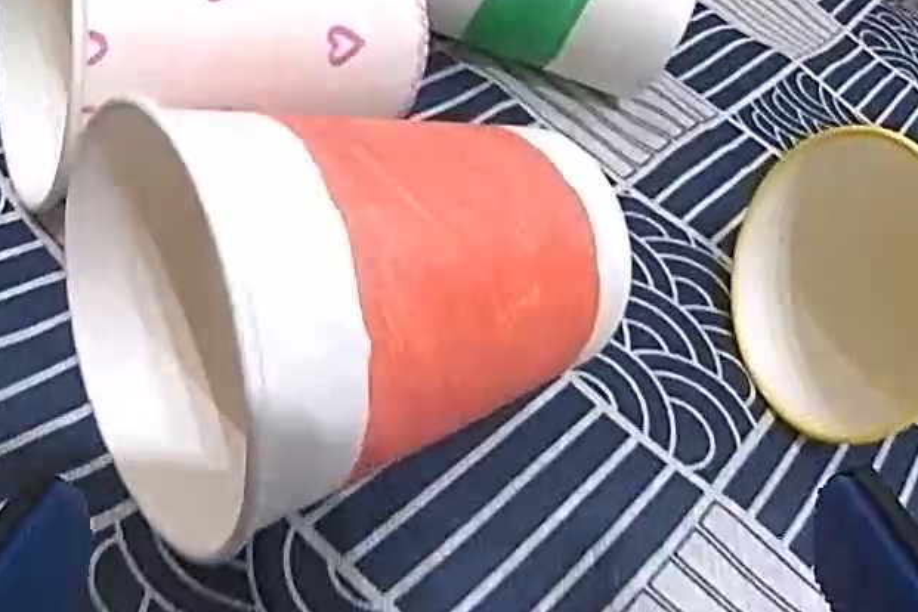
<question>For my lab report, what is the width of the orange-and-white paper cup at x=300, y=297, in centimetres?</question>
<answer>That'd be about 5.9 cm.</answer>
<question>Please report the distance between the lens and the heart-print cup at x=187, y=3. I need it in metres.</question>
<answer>0.171 m from the camera.</answer>
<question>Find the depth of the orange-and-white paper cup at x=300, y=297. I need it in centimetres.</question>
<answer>Somewhere near 11.9 cm.</answer>
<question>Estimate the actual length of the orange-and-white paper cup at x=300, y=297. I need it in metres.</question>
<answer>My estimate is 0.099 m.</answer>
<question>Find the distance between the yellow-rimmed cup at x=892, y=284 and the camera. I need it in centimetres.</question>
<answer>It's about 19.9 cm away.</answer>
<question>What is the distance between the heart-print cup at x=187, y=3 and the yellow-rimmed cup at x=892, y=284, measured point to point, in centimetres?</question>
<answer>My estimate is 17.1 cm.</answer>
